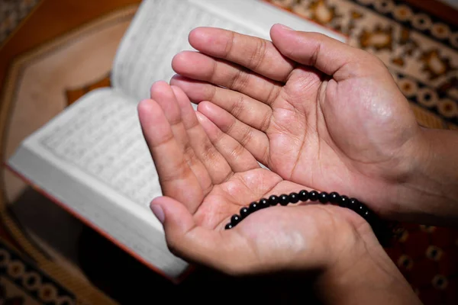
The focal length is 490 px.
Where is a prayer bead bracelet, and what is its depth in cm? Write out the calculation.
Pixel: (324, 199)
Edge pixels: (241, 208), (392, 223)
Apparent span = sqrt((392 - 241)**2 + (223 - 208)**2) = 152 px
Physical span ~ 10.0 cm
Depth = focal length * physical span / apparent span = 490 * 10.0 / 152 = 32.2 cm
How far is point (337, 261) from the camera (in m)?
0.300
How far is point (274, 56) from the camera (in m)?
0.334
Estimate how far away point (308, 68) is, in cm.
34.0
